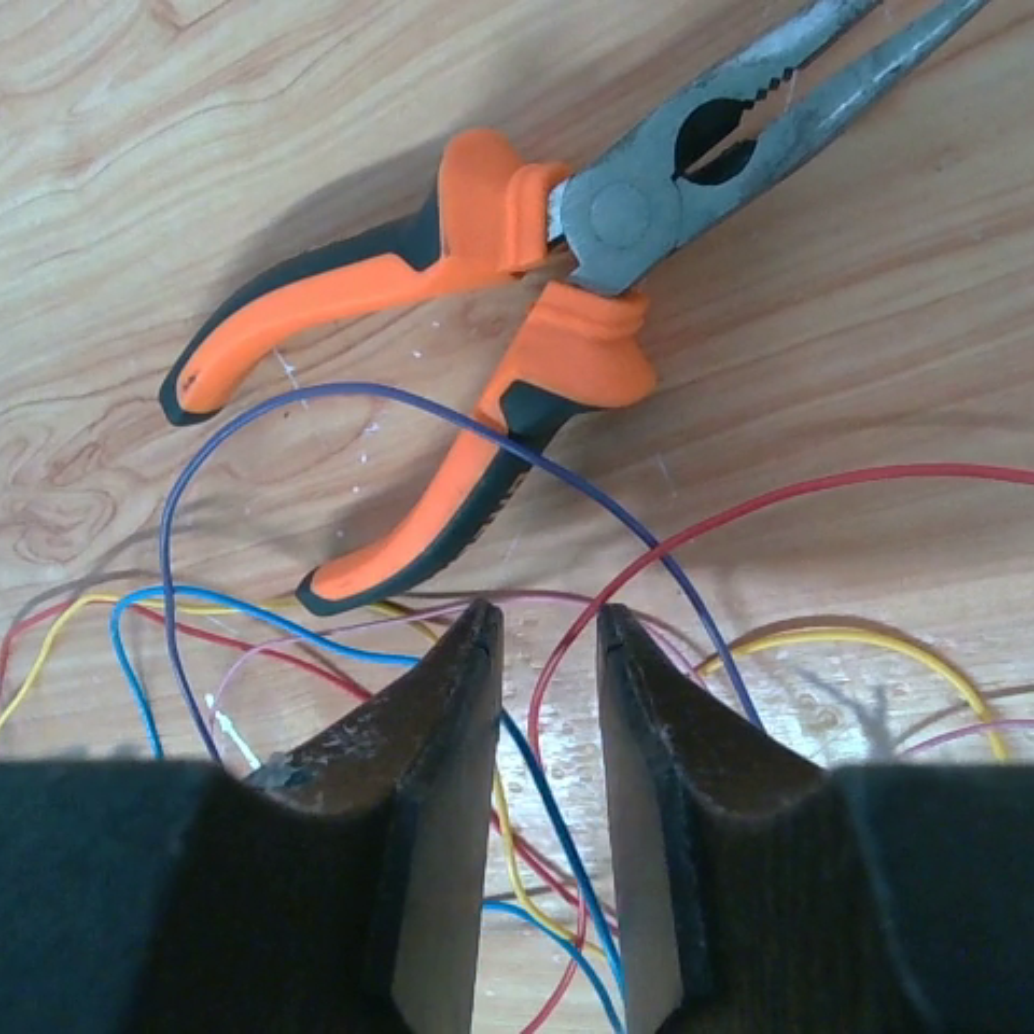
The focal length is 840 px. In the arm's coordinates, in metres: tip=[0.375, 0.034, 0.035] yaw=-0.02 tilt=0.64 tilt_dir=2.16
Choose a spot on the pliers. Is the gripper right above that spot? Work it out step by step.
Pliers: pixel (496, 216)
Where the gripper would land: (559, 579)
Gap right in the image: about -0.001 m
Gap up in the image: about 0.068 m
Image right, in the arm's axes = (cos(yaw), sin(yaw)) = (cos(-0.02), sin(-0.02)) = (1.000, -0.020)
Image up, in the arm's axes = (-sin(yaw), cos(yaw)) = (0.020, 1.000)
Move = gap right * image right + gap up * image up = -0.001 * (1.000, -0.020) + 0.068 * (0.020, 1.000) = (0.000, 0.068) m
Target = tip + move = (0.375, 0.034) + (0.000, 0.068) = (0.375, 0.102) m
Distance to move = sqrt(0.000^2 + 0.068^2) = 0.068 m
Lined up (within 0.02 m)? 0.068 >= 0.02, so no
